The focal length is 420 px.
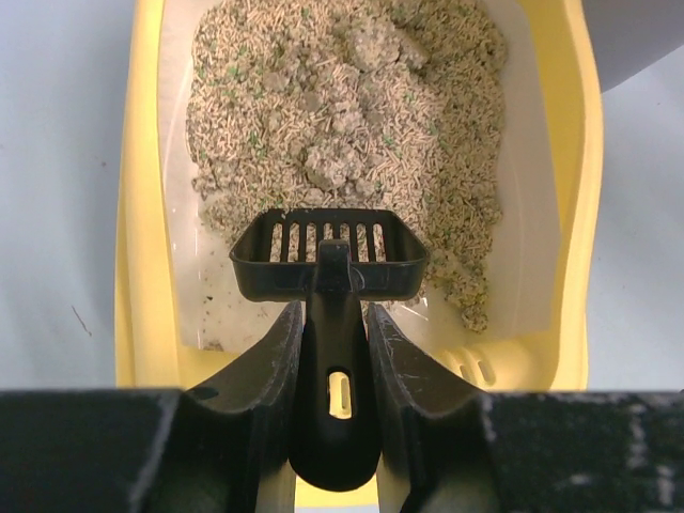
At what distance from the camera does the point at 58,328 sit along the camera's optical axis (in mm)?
291

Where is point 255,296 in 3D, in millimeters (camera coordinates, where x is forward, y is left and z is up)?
(190, 41, -17)

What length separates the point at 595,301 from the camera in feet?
1.185

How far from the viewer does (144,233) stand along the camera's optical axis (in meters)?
0.195

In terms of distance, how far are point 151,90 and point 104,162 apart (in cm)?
15.9

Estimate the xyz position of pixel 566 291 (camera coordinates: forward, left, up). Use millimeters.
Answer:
(235, -125, -18)

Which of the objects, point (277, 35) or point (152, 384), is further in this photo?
point (277, 35)

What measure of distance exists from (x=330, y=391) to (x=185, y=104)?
0.910 ft

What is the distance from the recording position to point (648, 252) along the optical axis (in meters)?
0.377

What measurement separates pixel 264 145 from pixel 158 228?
0.451ft

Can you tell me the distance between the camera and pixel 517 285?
314mm

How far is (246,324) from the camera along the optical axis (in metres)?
0.309

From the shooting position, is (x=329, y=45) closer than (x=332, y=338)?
No

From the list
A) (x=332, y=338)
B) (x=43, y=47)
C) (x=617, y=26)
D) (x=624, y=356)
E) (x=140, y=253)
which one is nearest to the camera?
(x=332, y=338)

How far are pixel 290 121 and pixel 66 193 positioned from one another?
0.574 ft

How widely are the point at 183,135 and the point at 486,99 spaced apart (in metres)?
0.235

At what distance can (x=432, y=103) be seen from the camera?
0.310 meters

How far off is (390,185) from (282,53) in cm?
12.8

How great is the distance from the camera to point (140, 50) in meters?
0.188

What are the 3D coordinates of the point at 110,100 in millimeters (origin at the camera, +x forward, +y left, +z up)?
(324, 184, 125)

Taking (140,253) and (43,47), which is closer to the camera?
(140,253)

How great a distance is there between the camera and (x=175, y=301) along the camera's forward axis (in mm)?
207

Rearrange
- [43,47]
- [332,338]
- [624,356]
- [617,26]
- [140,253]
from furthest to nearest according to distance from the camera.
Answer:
[624,356] > [43,47] > [617,26] > [140,253] > [332,338]
